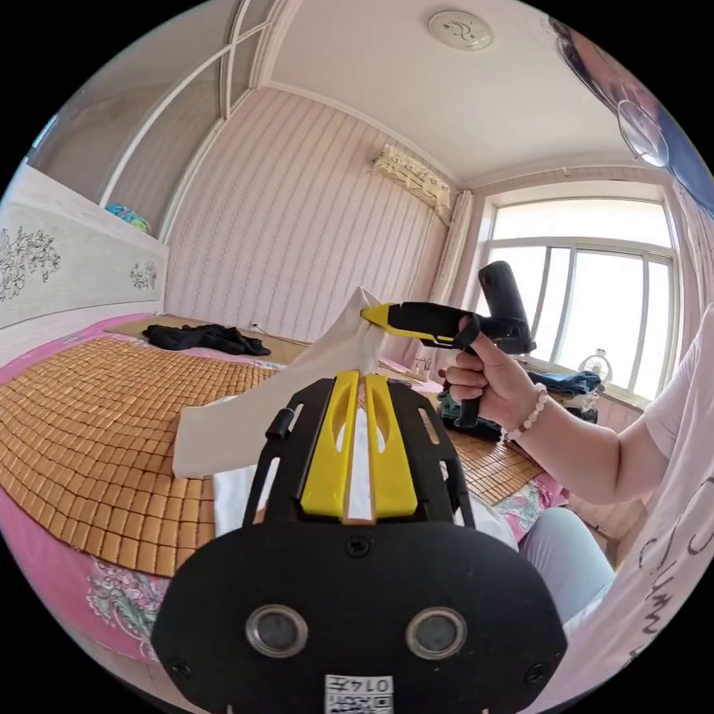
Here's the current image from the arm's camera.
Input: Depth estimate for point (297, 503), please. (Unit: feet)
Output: 0.2
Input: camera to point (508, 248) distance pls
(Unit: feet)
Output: 6.9
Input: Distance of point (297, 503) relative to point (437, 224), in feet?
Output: 10.4
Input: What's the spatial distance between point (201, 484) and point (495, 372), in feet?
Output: 1.4
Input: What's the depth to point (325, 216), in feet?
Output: 6.5
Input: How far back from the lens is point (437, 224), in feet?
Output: 8.2
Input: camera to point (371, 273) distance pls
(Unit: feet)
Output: 7.8
